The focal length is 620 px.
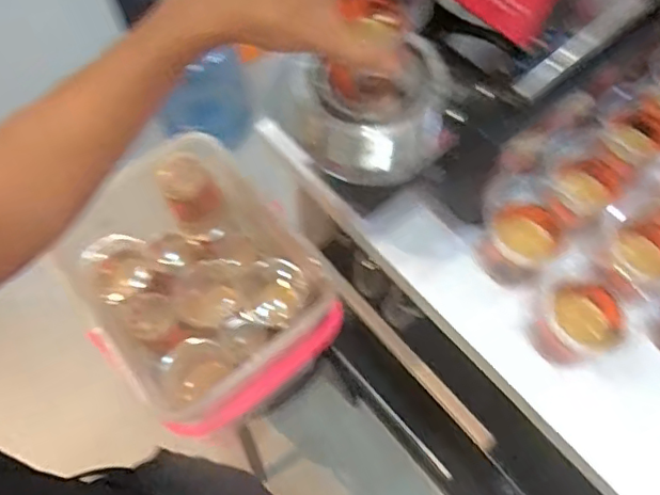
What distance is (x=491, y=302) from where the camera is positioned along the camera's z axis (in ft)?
2.24

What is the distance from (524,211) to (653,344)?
189 millimetres

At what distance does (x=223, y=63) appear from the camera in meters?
1.58

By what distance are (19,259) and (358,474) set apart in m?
1.12

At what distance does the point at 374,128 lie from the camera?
0.54 metres

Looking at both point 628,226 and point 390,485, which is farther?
point 390,485

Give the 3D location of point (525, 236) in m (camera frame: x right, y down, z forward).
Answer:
(0.208, -0.012, 0.658)

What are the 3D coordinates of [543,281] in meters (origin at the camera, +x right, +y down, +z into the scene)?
(0.215, 0.034, 0.626)

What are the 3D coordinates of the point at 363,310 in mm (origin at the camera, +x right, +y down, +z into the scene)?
(59, 111, 1087)

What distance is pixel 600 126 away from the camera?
66.2 cm

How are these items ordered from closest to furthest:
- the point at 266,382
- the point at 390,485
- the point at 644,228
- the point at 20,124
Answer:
the point at 20,124 < the point at 644,228 < the point at 266,382 < the point at 390,485

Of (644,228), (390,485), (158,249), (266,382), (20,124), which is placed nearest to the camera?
(20,124)

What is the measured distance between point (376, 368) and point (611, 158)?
839mm

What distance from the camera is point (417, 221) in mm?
692

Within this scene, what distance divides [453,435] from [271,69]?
3.306 ft

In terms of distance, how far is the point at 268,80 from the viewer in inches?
64.82

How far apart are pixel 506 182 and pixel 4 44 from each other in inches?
54.51

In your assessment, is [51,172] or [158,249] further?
[158,249]

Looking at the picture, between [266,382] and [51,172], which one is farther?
[266,382]

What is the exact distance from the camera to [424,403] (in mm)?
1360

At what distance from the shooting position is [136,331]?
820 mm

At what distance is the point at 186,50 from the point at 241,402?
1.663 ft

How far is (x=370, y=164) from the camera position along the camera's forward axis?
0.56 meters
